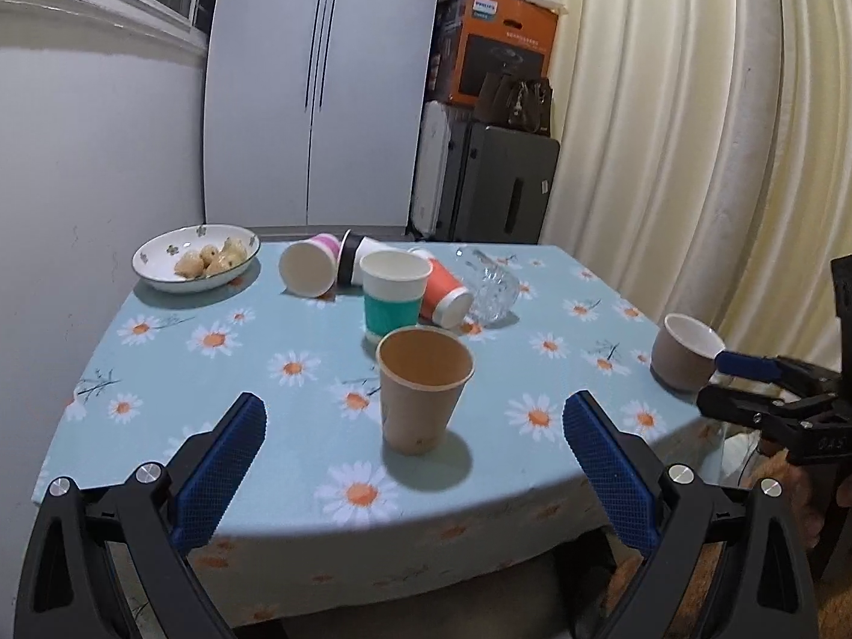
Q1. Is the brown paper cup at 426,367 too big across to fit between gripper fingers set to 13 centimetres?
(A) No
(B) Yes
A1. (A)

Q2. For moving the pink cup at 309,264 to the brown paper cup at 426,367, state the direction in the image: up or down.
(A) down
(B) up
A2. (A)

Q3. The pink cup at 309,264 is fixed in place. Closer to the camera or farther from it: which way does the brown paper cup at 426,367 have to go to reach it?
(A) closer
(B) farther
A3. (B)

